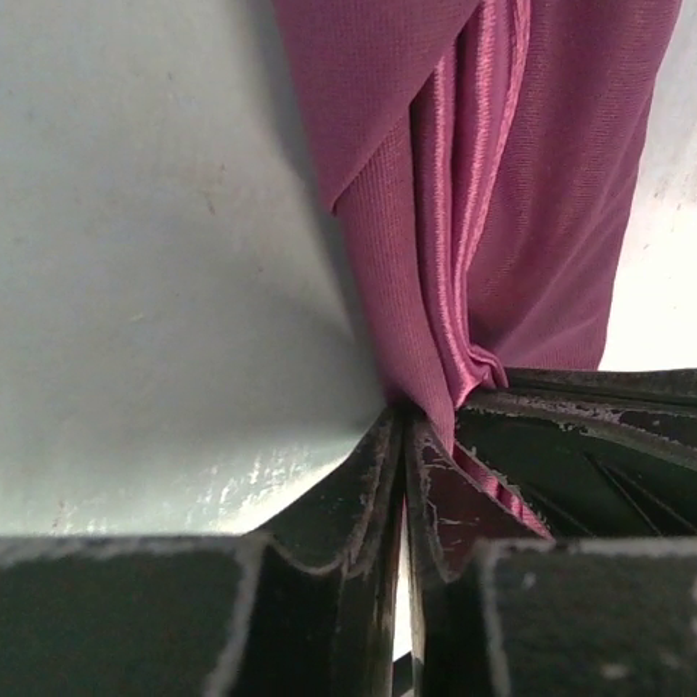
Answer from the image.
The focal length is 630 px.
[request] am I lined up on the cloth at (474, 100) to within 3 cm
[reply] No.
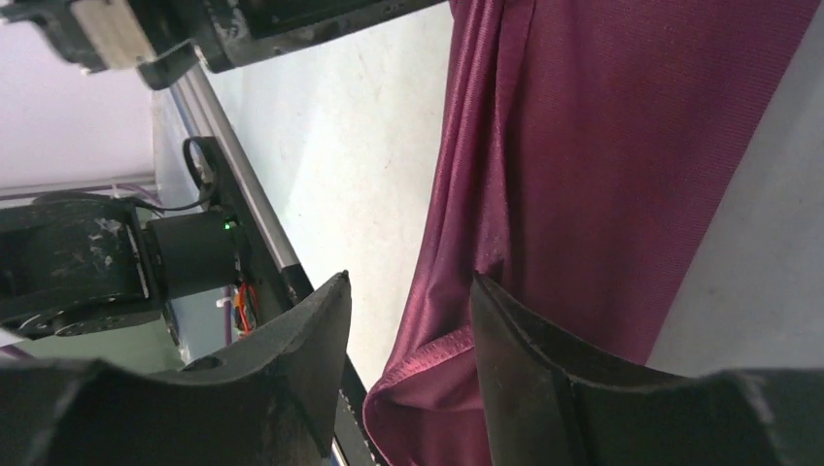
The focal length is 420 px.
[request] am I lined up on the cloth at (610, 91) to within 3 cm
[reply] No.
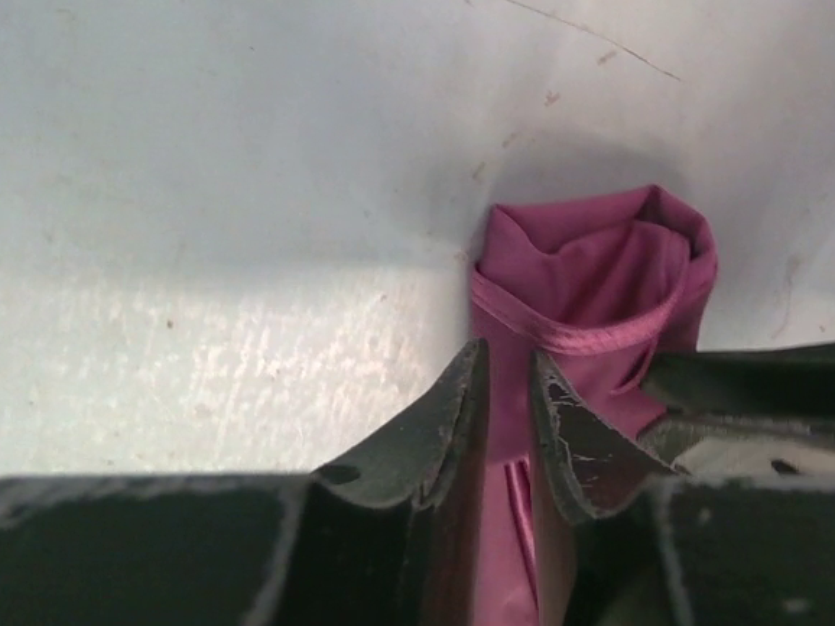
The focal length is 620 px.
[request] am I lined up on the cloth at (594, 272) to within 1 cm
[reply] No.
